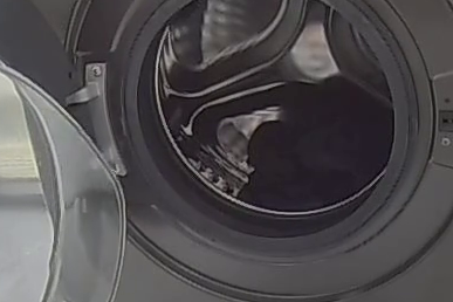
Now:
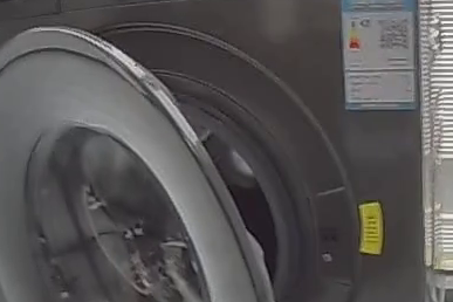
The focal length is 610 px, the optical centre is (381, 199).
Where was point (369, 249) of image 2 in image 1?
out of view
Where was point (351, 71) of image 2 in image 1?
out of view
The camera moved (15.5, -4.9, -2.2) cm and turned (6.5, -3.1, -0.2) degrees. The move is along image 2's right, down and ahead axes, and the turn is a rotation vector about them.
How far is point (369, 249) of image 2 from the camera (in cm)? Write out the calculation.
Match in image 1: out of view, so can't triangulate
Depth ≈ 61.8 cm
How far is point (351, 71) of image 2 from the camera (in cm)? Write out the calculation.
Match in image 1: out of view, so can't triangulate
Depth ≈ 56.0 cm
